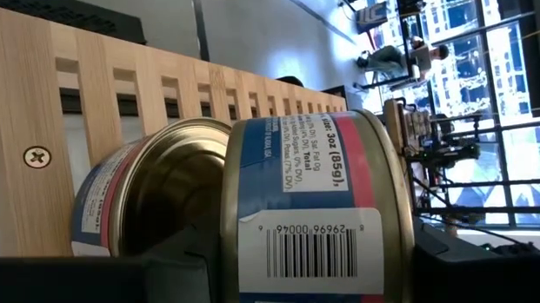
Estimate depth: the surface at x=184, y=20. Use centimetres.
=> ~149.2 cm
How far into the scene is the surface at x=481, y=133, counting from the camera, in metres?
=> ~3.458 m
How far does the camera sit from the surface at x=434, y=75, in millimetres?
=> ~3668 mm
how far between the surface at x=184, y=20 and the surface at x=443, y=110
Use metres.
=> ~3.475 m
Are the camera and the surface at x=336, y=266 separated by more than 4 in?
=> no
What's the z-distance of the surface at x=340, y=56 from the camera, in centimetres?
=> ~343.3 cm
